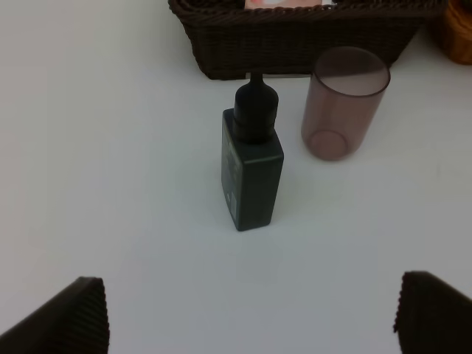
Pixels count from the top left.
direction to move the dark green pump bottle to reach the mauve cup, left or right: right
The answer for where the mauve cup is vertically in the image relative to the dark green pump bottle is up.
